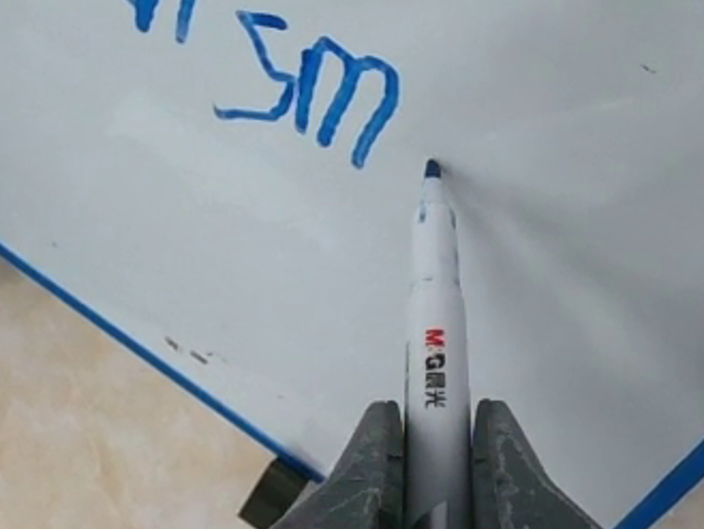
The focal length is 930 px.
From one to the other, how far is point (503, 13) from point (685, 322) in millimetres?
68

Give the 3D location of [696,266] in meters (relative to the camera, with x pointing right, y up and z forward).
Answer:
(0.063, 0.000, 0.162)

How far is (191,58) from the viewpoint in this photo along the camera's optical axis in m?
0.212

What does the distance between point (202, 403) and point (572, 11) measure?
0.669 feet

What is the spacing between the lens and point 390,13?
0.171 meters

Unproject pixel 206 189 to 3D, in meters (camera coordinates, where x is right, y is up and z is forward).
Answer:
(-0.035, 0.018, 0.238)

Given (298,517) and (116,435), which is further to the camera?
(116,435)

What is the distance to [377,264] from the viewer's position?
0.712 ft

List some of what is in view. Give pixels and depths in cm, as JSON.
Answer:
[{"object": "white marker", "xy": [433, 352], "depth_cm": 13.0}]

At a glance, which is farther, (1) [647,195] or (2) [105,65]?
(2) [105,65]

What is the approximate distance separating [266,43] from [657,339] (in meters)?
0.100

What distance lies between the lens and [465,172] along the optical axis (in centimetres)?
18.3

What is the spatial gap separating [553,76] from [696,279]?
1.81 inches

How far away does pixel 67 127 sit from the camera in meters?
0.259

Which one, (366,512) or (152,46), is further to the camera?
(152,46)

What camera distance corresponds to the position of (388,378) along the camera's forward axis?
0.797 feet

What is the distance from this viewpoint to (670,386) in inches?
7.25

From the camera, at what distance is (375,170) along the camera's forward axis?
19.8cm
